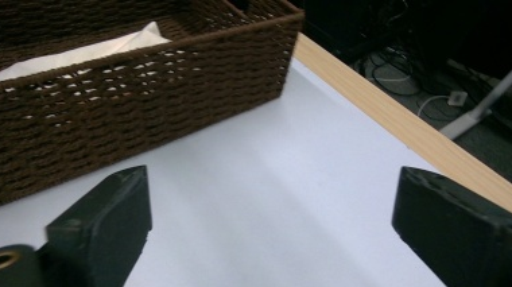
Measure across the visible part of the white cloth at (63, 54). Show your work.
True size ≈ 19.9 cm
Opposite edges: (2, 70), (157, 32)
Size in the image = √((157 - 2)² + (70 - 32)²) = 160 px
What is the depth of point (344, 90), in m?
0.474
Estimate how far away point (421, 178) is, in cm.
8.2
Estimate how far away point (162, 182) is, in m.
0.307
